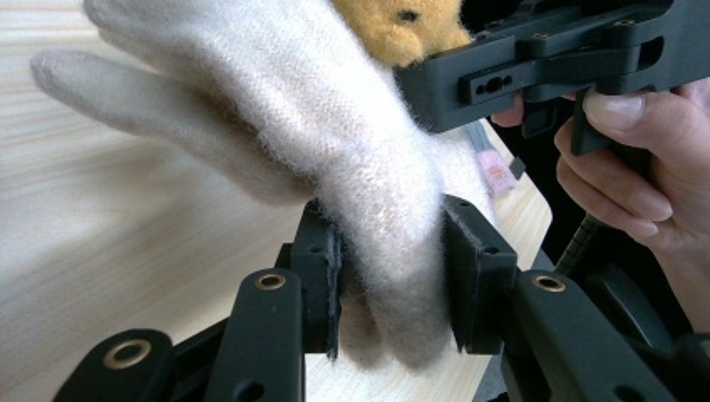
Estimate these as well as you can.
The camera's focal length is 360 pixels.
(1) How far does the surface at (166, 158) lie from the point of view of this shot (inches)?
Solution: 8.5 inches.
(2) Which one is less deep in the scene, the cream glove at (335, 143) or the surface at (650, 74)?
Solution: The cream glove at (335, 143).
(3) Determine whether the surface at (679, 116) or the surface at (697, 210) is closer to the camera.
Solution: The surface at (679, 116).
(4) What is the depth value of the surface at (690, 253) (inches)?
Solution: 7.0 inches.
